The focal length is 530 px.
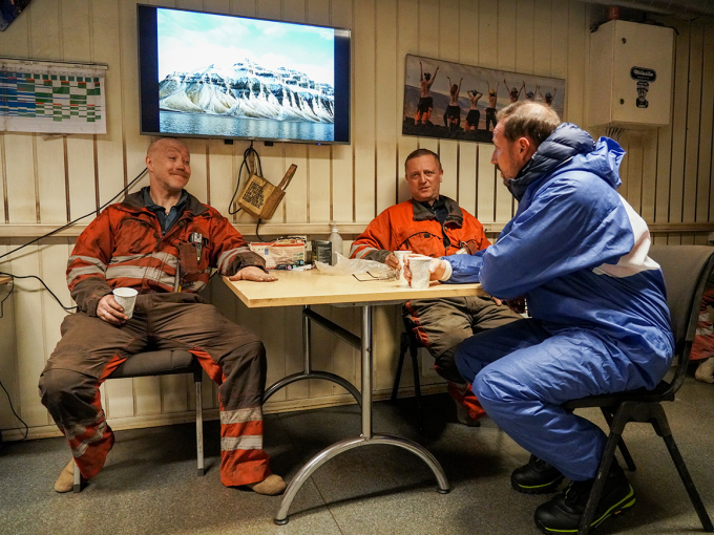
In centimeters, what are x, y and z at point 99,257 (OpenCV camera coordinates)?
(-109, -4, 227)

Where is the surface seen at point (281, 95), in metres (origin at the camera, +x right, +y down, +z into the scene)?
(-0.38, -0.87, 2.70)

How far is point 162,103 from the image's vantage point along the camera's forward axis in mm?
2500

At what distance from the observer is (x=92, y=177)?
2494 mm

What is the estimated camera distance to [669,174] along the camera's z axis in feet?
12.3

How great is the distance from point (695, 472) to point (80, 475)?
2.39m

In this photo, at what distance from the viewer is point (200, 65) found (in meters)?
2.54

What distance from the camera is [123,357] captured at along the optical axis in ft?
6.57

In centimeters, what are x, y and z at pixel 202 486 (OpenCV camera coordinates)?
(-59, 84, 204)

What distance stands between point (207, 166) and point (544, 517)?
2094 millimetres

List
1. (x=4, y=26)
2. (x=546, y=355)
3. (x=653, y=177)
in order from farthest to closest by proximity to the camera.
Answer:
1. (x=653, y=177)
2. (x=4, y=26)
3. (x=546, y=355)

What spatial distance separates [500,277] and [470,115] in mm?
1800

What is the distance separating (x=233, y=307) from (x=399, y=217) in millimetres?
977

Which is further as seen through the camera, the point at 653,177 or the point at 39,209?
the point at 653,177

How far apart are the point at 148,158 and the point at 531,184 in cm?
169

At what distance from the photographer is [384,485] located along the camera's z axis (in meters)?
2.05

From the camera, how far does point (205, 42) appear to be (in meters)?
2.54

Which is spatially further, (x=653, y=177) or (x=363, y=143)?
(x=653, y=177)

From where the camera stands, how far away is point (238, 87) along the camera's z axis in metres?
2.62

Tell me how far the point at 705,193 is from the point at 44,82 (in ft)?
13.8

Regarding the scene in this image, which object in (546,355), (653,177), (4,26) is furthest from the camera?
(653,177)

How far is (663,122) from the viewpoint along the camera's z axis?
136 inches

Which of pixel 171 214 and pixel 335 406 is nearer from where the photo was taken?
pixel 171 214
